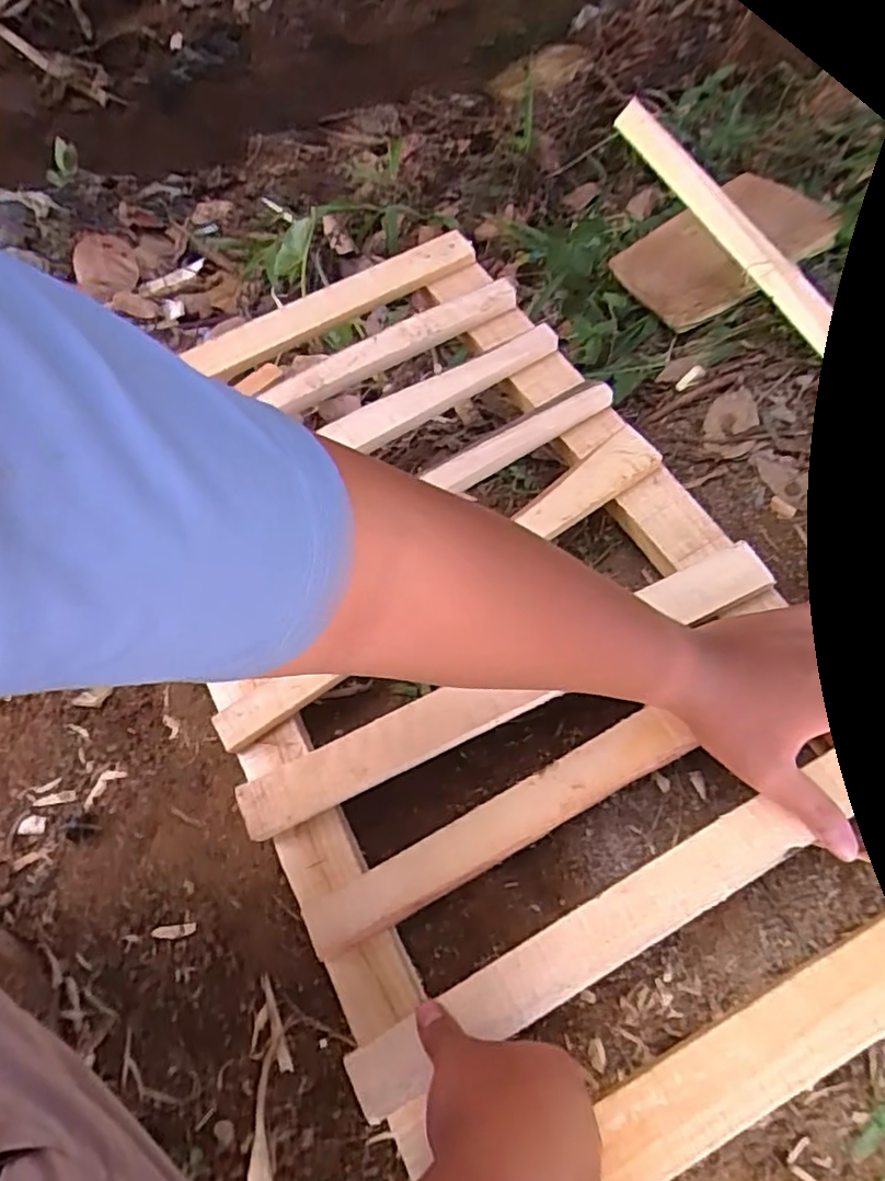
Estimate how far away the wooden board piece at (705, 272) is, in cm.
73.5
